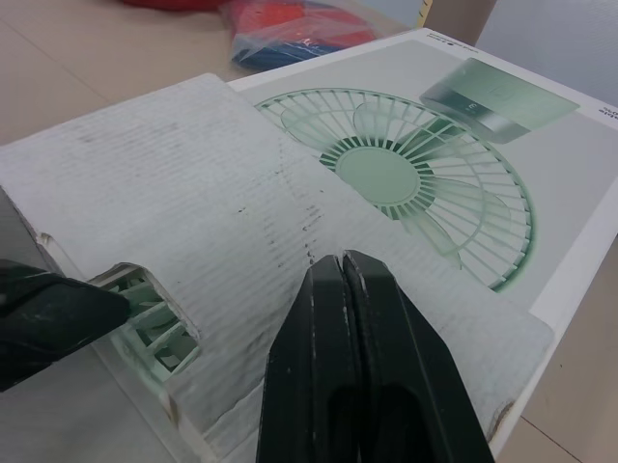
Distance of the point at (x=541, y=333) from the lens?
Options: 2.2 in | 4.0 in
4.0 in

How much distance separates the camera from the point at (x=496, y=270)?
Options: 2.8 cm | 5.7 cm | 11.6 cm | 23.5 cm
11.6 cm

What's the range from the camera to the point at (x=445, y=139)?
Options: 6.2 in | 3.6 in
6.2 in

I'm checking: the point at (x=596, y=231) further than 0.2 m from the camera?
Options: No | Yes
No

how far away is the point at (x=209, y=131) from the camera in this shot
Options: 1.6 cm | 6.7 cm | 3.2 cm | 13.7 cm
13.7 cm

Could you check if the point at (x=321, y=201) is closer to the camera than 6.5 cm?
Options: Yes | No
No

